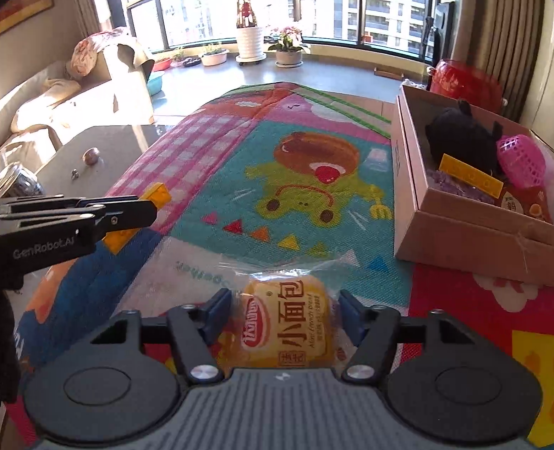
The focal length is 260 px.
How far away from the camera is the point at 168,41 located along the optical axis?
9.446 feet

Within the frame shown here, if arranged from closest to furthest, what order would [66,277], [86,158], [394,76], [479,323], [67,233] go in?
1. [67,233]
2. [479,323]
3. [66,277]
4. [86,158]
5. [394,76]

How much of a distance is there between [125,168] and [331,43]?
8.424ft

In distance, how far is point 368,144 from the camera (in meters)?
0.280

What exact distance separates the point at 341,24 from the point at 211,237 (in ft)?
9.393

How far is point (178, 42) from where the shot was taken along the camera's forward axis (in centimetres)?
285.8

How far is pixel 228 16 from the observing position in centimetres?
236.2

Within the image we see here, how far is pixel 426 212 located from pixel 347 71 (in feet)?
7.978

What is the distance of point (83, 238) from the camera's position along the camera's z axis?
97 millimetres

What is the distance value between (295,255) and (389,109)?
304 millimetres

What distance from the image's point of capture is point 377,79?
6.359 feet

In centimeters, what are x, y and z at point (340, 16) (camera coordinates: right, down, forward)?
(61.7, -211.3, 200.9)

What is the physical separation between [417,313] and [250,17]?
2.826 metres

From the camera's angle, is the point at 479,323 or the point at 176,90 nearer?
the point at 479,323

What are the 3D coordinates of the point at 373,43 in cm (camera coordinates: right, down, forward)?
(95.2, -184.2, 208.7)

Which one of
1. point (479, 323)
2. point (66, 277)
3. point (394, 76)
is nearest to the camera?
point (479, 323)

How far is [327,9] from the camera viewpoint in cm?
200.2

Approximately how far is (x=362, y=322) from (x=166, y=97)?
2.454m

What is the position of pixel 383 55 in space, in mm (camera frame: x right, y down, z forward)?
(1008, -1647, 2030)

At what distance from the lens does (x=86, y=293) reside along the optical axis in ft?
0.557

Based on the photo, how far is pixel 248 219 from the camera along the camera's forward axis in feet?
0.706

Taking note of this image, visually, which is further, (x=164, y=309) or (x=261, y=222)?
(x=261, y=222)

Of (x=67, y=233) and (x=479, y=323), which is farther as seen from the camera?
(x=479, y=323)
